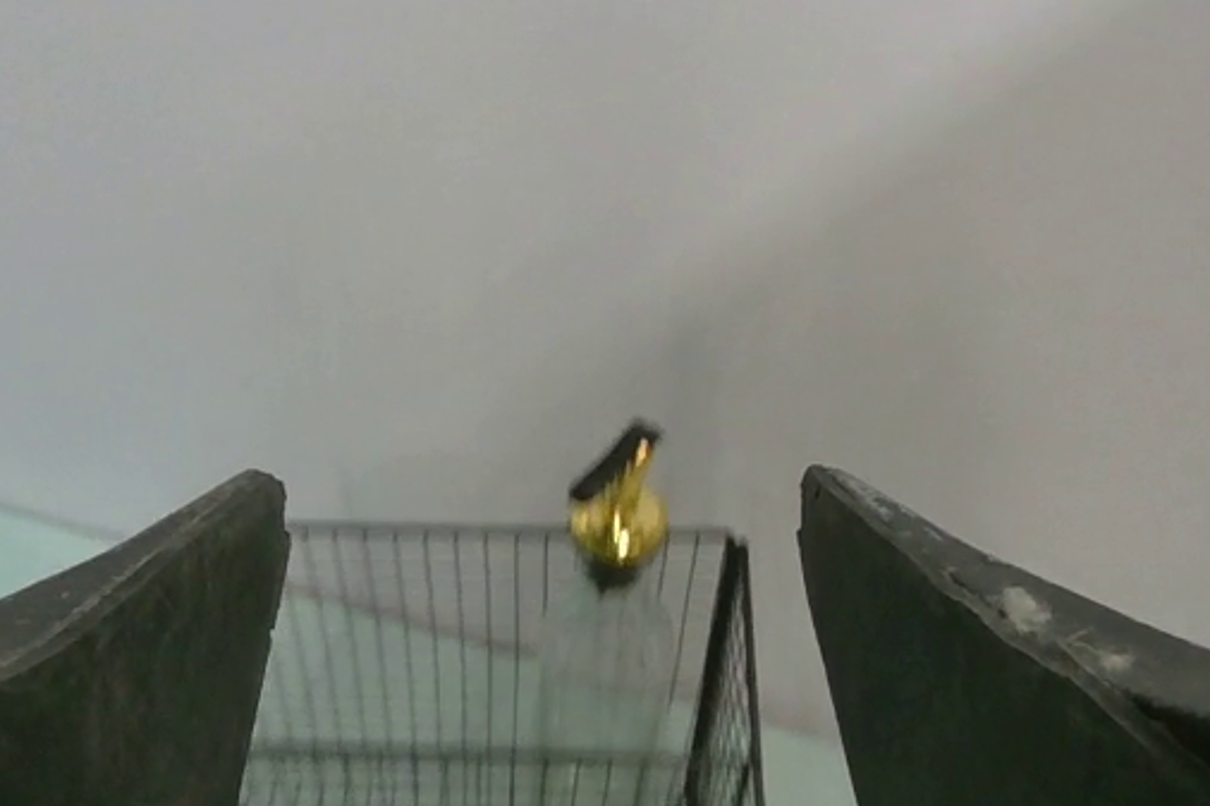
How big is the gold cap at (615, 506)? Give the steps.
Actual size ≈ 4.9 cm
Opposite edges: (610, 451), (624, 585)
Size in the image = √((624 - 610)² + (585 - 451)²) = 135 px
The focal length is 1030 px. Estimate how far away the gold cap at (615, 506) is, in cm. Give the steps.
Depth = focal length × actual size / size in the image = 1030 × 4.9 / 135 = 37.4 cm
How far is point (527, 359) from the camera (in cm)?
53.8
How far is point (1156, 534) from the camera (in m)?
0.493
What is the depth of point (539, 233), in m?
0.491
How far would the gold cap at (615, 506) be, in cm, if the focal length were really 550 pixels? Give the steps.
Depth = focal length × actual size / size in the image = 550 × 4.9 / 135 = 20.0 cm
